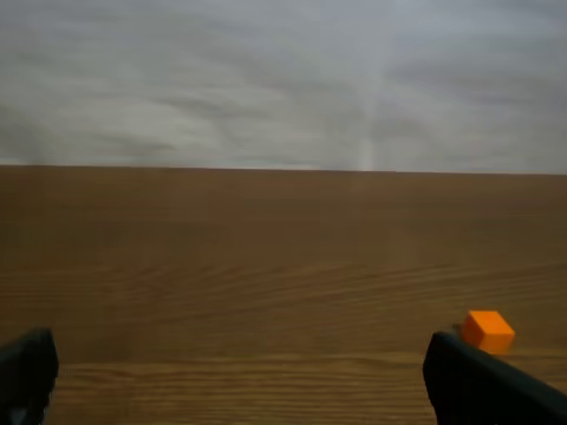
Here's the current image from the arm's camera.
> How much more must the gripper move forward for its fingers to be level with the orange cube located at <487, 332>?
7.0 inches.
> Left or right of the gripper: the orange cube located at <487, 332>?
Right.
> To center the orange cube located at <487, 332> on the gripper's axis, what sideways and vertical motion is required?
7.7 inches to the right; 6.0 inches down.
